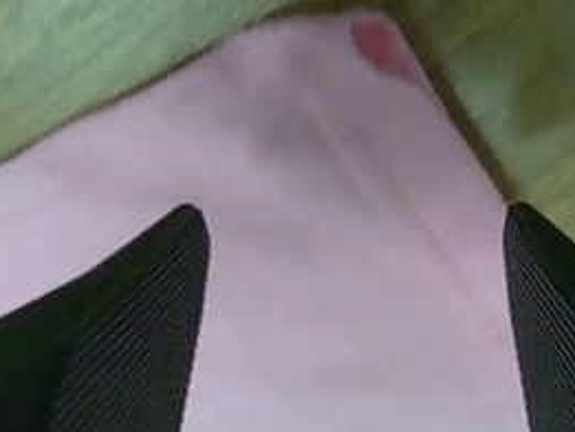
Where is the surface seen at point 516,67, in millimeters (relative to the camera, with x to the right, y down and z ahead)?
(41, -27, 151)

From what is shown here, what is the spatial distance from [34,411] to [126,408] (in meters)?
0.027

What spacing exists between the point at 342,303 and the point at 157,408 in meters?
0.074

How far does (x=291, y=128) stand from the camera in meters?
0.168

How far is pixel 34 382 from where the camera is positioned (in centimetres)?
8.4

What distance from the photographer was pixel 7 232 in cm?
19.8

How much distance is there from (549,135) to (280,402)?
9.5 centimetres

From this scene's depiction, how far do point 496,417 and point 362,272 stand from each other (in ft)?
0.168

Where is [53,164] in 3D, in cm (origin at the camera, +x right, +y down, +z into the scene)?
(-4.8, -1.1, 18.4)

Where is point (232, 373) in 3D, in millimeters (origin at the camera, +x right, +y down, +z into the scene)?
(-12, 36, 211)

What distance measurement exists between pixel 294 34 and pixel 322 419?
101 mm

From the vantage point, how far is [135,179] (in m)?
0.182

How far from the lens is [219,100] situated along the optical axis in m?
0.167

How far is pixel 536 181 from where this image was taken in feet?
0.538

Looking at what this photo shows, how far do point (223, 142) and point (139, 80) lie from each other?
0.020 meters

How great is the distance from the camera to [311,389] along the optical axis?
0.209m

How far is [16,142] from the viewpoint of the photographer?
0.183m

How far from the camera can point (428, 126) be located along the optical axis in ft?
0.530
